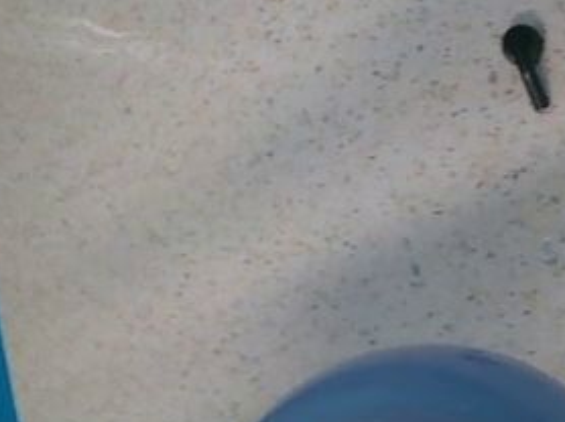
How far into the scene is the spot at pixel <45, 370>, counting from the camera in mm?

579 millimeters

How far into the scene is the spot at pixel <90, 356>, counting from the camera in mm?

531 millimeters

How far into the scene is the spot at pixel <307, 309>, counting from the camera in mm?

378 millimeters

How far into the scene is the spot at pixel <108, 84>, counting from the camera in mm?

508 millimeters

